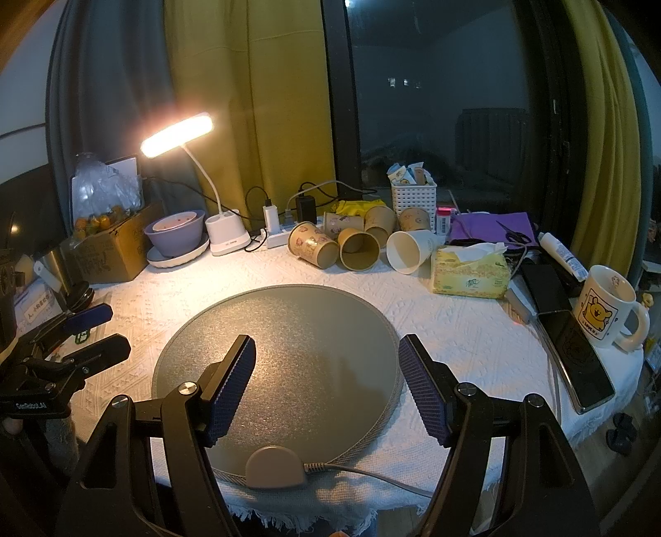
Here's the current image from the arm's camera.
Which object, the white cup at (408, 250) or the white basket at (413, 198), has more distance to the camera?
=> white basket
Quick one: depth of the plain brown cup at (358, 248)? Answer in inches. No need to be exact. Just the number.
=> 18
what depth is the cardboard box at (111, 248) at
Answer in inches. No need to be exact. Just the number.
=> 16
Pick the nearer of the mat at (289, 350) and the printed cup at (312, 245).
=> mat
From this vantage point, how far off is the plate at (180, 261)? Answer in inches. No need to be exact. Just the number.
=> 20
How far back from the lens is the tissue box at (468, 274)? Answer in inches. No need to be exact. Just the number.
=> 13
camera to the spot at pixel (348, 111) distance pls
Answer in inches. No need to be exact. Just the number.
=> 22
